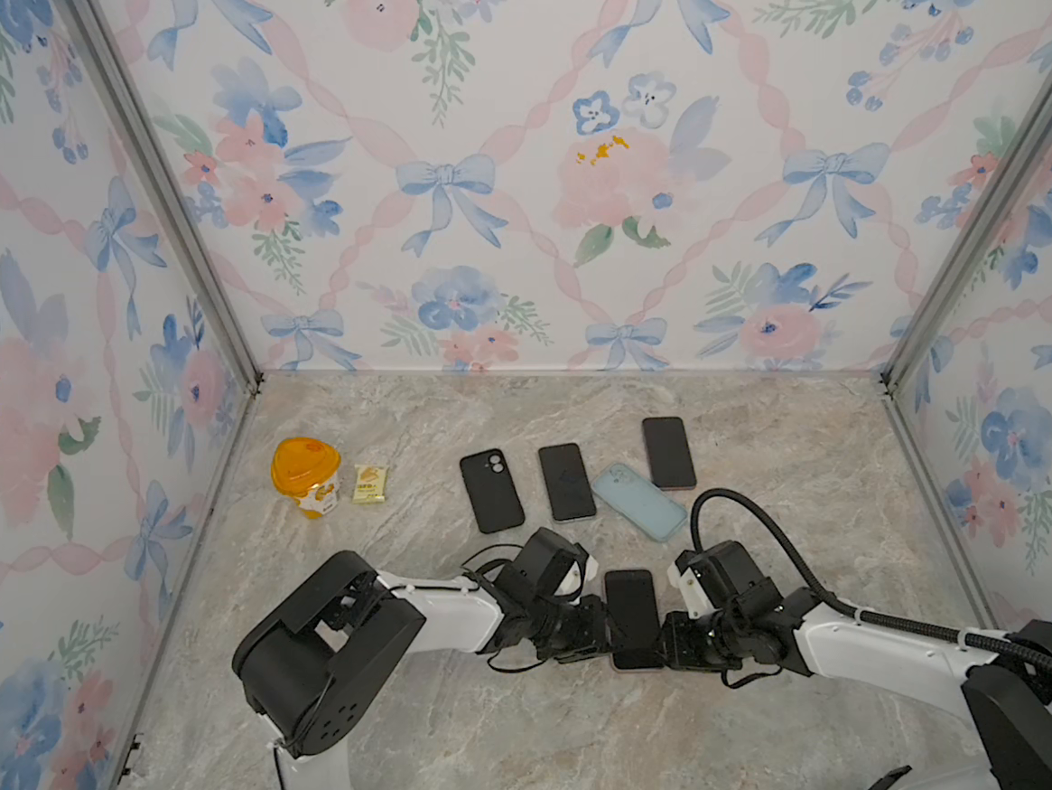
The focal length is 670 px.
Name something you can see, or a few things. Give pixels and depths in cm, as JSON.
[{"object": "small yellow snack packet", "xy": [370, 480], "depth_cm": 106.9}, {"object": "black phone", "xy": [569, 489], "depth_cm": 109.1}, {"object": "black phone", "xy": [671, 466], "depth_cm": 109.7}]
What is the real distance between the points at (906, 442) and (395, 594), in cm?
99.0
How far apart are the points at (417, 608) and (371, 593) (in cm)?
4.2
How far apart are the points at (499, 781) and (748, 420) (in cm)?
70.9
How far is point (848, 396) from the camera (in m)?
1.21
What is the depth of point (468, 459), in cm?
111.7
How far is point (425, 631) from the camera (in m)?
0.52
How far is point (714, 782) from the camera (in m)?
0.81
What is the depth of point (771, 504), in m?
1.06
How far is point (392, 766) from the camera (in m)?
0.82
